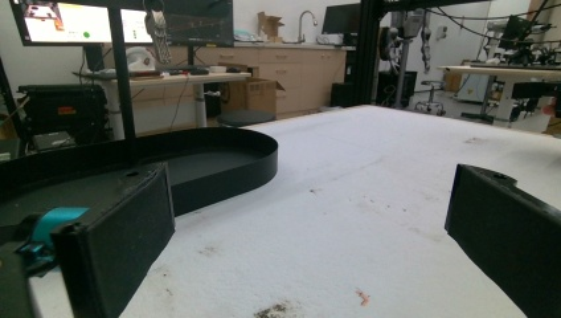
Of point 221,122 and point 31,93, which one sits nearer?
point 221,122

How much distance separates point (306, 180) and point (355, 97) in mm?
1374

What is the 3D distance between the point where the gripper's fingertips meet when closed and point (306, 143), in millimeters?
338

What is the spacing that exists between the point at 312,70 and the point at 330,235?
3264mm

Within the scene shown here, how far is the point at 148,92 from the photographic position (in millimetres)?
1843

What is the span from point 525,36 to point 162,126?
7.934 feet

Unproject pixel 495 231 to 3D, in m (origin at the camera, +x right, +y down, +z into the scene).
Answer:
(0.057, 0.019, 0.076)

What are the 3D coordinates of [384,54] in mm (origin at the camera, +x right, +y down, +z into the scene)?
(1244, -1247, 3433)

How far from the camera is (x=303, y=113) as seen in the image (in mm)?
3405

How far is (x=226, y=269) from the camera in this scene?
190 mm

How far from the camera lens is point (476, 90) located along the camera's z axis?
3873 mm

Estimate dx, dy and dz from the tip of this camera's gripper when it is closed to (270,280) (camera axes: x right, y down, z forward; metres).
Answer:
(-0.016, 0.070, 0.069)

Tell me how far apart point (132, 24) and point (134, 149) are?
154.6 centimetres

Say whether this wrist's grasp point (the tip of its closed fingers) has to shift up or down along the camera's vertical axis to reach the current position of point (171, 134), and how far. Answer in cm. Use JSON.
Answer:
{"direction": "up", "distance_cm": 4.0}

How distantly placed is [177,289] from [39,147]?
165.2cm

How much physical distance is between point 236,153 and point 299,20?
322.3cm

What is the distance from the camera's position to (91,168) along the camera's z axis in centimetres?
32.9

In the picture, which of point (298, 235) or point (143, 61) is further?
point (143, 61)

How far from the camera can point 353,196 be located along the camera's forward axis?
28.8cm

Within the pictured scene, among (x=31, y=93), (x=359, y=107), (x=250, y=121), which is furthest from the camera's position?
(x=31, y=93)

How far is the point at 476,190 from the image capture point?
8.3cm

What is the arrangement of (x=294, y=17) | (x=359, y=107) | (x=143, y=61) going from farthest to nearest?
1. (x=294, y=17)
2. (x=143, y=61)
3. (x=359, y=107)

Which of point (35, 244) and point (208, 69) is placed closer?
point (35, 244)

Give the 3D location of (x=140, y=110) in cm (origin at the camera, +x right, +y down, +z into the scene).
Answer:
(-89.3, -30.9, 182.8)

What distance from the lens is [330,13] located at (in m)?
3.306

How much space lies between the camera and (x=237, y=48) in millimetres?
2637

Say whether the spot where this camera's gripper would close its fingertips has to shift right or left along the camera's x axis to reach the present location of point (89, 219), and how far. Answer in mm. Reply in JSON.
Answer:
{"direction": "left", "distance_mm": 48}
